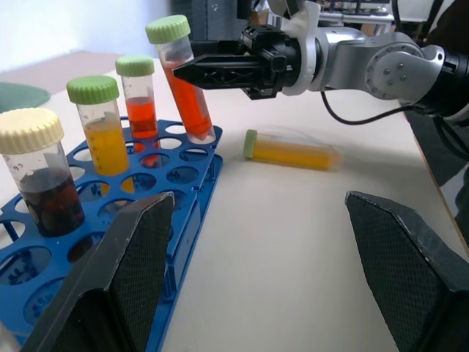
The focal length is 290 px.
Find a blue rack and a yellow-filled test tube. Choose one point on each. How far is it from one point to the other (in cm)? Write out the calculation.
Blue rack: at (33, 285), depth ≈ 15.7 cm
Yellow-filled test tube: at (264, 148), depth ≈ 34.9 cm
Gap across the image ≈ 17.5 cm
Depth gap = 34.9 − 15.7 = 19.2 cm
Straight-line distance = √(gap across the image² + depth gap²) = √(17.5² + 19.2²) = 26.0 cm
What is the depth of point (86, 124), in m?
0.224
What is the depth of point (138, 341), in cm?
6.7
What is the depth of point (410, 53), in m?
0.255
